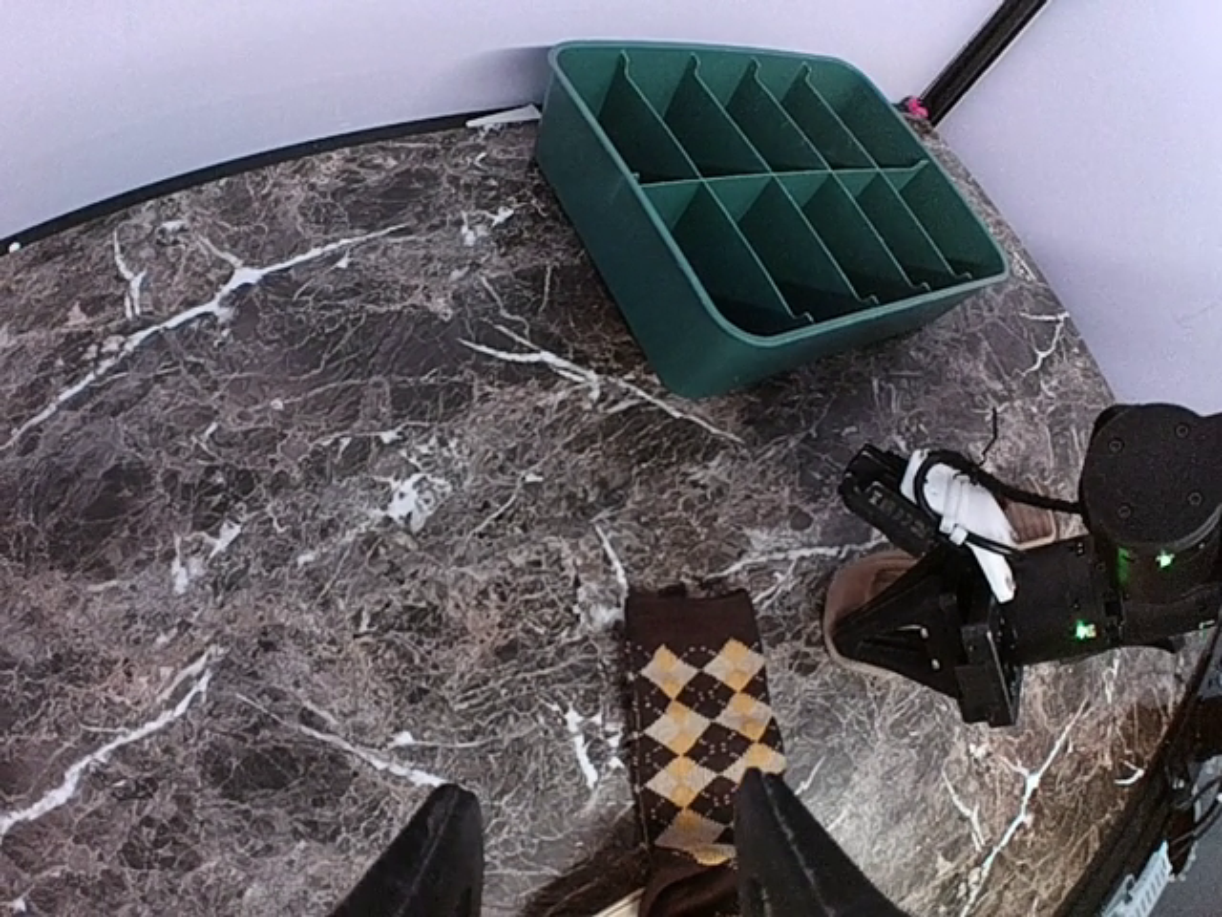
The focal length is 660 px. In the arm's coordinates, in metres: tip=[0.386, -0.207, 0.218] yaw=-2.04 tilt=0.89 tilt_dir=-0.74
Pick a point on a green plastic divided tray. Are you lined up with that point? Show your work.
Green plastic divided tray: pixel (770, 228)
Going straight down, the gripper lands at: (463, 762)
Error right in the image ~ 0.170 m
Error up in the image ~ 0.310 m
Image right, in the arm's axes = (cos(yaw), sin(yaw)) = (cos(-2.04), sin(-2.04)) = (-0.452, -0.892)
Image up, in the arm's axes = (-sin(yaw), cos(yaw)) = (0.892, -0.452)
Move = error right * image right + error up * image up = 0.170 * (-0.452, -0.892) + 0.310 * (0.892, -0.452) = (0.200, -0.292) m
Goal = tip + move = (0.386, -0.207) + (0.200, -0.292) = (0.586, -0.499) m
Distance to move = sqrt(0.200**2 + (-0.292)**2) = 0.354 m
Lined up (within 0.02 m)? 0.354 >= 0.02, so no
